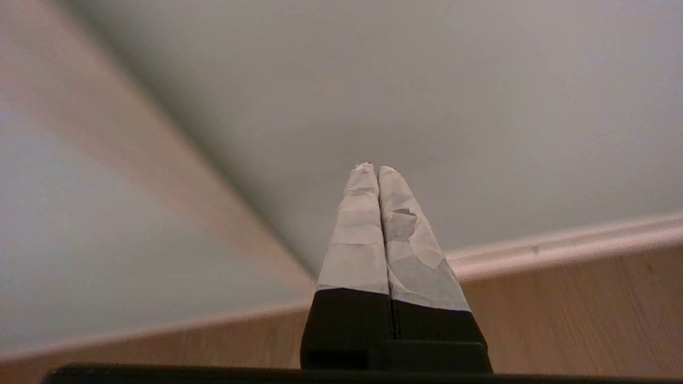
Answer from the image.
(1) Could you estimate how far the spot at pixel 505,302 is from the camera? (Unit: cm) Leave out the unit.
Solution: 78.1
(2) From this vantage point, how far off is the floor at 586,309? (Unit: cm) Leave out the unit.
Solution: 76.9
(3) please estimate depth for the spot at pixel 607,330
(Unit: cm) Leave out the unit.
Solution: 75.0
